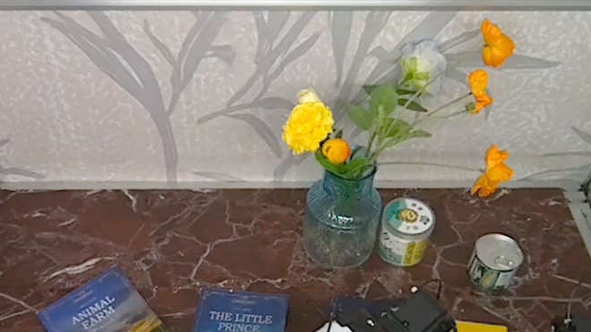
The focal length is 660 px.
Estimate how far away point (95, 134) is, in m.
1.185
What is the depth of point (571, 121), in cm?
117.5
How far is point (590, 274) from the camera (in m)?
1.118
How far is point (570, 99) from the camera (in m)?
1.137
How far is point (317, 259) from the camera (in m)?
1.118
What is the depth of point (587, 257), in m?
1.139
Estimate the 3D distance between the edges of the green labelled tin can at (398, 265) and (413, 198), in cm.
11.4
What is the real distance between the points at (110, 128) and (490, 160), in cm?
65.0
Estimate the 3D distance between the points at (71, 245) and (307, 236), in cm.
41.2
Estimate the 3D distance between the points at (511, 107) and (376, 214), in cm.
33.7
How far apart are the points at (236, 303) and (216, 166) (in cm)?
31.1
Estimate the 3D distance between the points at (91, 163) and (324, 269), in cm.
48.5
